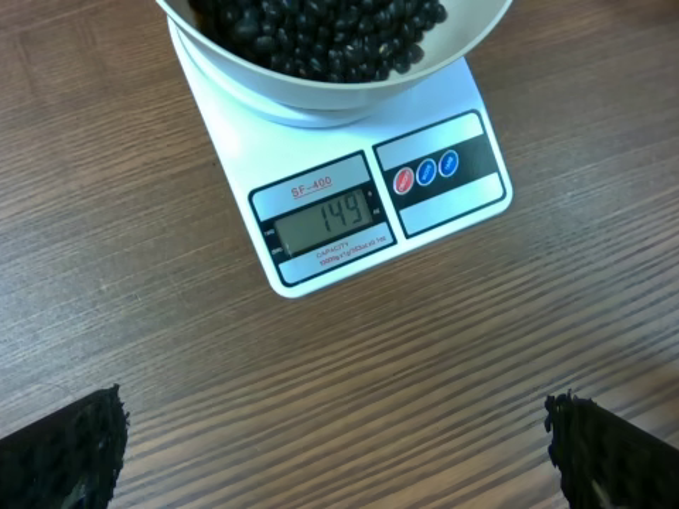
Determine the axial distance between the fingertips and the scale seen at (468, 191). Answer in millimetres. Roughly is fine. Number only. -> 184
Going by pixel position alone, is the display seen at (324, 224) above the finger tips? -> yes
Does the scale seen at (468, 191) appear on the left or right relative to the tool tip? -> right
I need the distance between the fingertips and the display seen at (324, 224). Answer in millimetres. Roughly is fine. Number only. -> 164
